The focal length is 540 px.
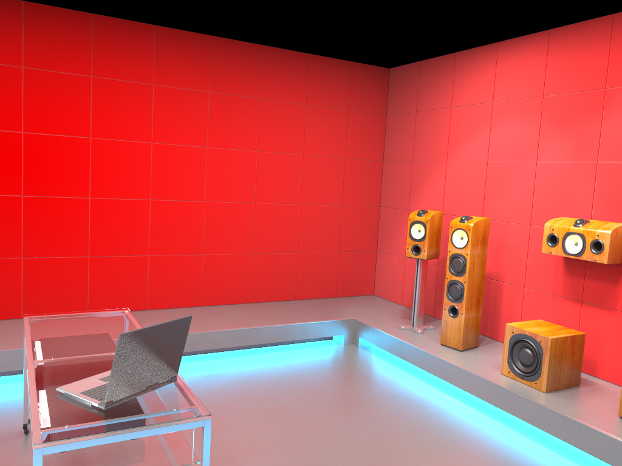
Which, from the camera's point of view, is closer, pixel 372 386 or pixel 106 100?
pixel 372 386

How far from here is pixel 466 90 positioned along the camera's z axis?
4839 millimetres

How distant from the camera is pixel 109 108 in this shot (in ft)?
14.8

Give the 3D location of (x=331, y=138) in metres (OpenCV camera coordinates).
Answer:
(0.21, -0.98, 5.58)

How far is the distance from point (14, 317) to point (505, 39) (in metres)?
4.62

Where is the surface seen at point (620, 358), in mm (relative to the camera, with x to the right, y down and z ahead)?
(2077, 846, 3615)

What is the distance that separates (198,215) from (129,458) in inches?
127

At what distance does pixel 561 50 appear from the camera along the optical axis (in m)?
4.00

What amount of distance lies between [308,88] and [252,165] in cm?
97

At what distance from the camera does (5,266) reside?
4.28 meters

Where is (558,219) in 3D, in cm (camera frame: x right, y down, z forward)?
(177, -9, 385)

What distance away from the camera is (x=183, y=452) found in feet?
6.58

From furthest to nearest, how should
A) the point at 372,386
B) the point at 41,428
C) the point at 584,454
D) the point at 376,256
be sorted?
the point at 376,256
the point at 372,386
the point at 584,454
the point at 41,428

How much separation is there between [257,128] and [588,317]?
3.25 metres

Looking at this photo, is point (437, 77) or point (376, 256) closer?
point (437, 77)

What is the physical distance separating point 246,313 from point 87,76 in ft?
7.98

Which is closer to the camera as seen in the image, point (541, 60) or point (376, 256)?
point (541, 60)

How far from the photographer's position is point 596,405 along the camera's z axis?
3.27 meters

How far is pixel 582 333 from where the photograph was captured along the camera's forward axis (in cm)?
354

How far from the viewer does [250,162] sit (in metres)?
5.18

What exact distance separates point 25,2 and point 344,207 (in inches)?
133

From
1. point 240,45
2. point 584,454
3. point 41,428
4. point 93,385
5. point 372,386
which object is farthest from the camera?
point 240,45

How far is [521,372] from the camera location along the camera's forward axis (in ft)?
11.7
